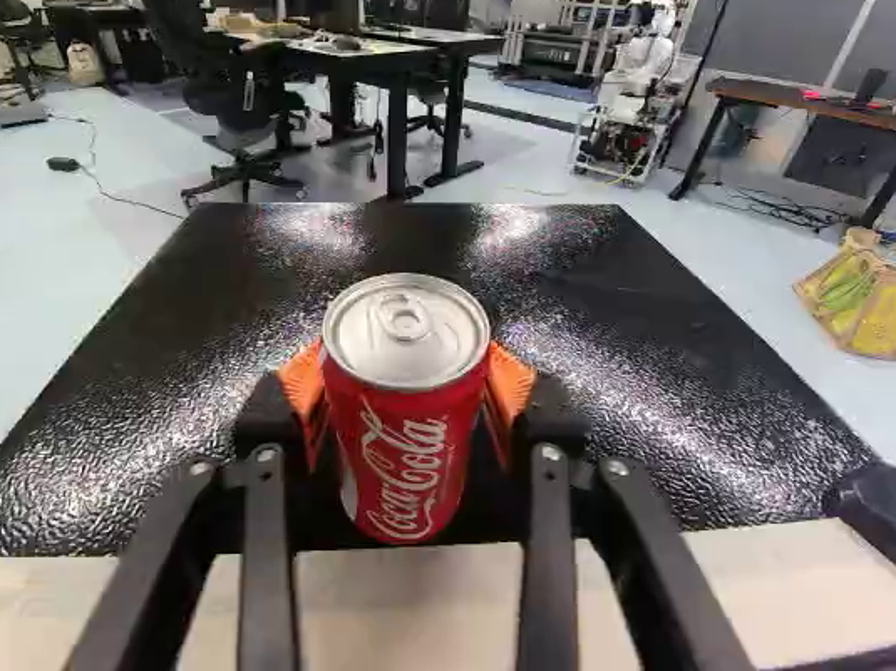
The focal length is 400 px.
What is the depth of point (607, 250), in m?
0.372
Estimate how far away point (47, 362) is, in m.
1.233
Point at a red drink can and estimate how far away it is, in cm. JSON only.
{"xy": [407, 337], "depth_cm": 12.5}
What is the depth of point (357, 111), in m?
3.600
